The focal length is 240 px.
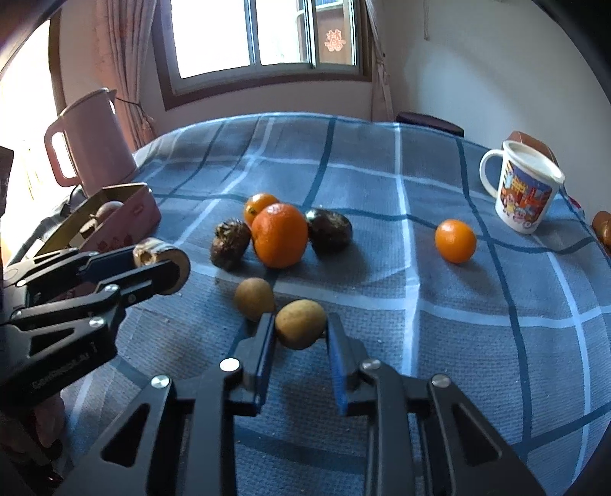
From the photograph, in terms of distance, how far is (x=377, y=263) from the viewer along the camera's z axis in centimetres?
17.6

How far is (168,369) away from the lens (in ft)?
0.41

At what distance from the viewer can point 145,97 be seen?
0.73 m

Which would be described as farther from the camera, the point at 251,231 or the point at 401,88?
the point at 401,88

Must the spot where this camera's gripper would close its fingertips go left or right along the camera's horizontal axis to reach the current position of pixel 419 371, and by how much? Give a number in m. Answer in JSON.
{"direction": "right", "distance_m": 0.070}

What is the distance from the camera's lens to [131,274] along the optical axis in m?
0.10

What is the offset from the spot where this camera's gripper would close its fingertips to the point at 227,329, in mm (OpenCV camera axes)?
(-48, 9, 17)

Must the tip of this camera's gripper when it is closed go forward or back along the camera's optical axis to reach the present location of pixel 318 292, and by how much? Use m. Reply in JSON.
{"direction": "forward", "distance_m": 0.033}

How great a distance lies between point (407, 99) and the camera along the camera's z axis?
179.6 centimetres

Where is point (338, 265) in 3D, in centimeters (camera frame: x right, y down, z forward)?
(3.1, 0.3, 17.8)

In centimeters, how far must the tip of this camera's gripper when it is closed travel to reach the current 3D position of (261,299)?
2.9

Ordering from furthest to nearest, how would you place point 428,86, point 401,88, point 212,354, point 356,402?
1. point 401,88
2. point 428,86
3. point 212,354
4. point 356,402

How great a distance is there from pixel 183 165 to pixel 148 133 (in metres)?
0.75

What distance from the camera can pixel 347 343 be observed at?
0.294 ft

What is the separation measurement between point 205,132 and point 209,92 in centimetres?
93.2

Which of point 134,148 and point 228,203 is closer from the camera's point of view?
point 228,203

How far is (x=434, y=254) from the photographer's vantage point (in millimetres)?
179

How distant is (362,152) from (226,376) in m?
0.33

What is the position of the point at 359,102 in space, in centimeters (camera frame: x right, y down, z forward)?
(57.4, -148.3, 175.3)

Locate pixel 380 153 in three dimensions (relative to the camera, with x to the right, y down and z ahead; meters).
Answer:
(0.119, -0.155, 0.295)

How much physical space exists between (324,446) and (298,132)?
1.253 ft

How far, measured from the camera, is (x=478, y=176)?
0.827 feet

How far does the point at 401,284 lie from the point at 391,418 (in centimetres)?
12.0

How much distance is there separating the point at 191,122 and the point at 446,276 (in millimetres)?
1314

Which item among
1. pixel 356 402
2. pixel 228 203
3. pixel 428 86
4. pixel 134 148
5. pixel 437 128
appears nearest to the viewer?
pixel 356 402

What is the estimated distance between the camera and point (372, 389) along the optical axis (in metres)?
0.07
